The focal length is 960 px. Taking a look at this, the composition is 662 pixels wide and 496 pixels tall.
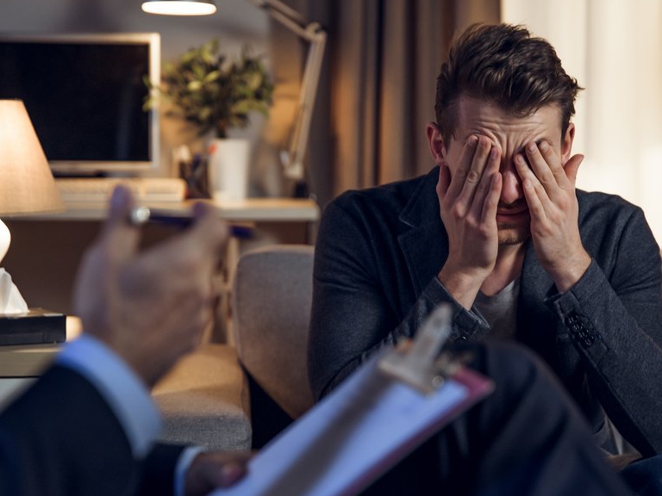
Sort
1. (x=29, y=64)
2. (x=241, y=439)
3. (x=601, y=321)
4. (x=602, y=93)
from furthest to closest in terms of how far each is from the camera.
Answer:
(x=29, y=64)
(x=602, y=93)
(x=241, y=439)
(x=601, y=321)

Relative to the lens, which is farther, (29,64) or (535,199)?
(29,64)

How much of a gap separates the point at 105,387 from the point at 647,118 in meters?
2.10

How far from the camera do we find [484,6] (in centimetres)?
256

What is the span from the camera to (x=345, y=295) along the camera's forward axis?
56.2 inches

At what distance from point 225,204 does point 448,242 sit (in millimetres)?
1551

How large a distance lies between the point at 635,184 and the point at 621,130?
15 cm

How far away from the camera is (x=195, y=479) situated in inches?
34.7

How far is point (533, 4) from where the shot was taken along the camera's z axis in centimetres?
245

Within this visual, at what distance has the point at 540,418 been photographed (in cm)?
78

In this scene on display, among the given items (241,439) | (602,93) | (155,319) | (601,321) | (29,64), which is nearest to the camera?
(155,319)

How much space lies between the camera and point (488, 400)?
82 cm

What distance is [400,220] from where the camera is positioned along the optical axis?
147 cm

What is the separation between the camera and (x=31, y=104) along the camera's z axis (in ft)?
9.74

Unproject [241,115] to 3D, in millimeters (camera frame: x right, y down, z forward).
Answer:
(-287, -426, 3098)

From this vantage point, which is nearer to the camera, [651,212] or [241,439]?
[241,439]

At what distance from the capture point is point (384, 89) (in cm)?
286

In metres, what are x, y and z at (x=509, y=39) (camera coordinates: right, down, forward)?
(0.27, -0.32, 1.46)

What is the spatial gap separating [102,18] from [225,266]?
92 centimetres

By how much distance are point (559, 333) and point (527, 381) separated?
59cm

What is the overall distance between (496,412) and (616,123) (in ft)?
5.98

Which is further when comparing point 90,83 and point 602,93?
point 90,83

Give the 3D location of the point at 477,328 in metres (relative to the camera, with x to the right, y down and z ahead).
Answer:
(0.20, 0.11, 1.32)
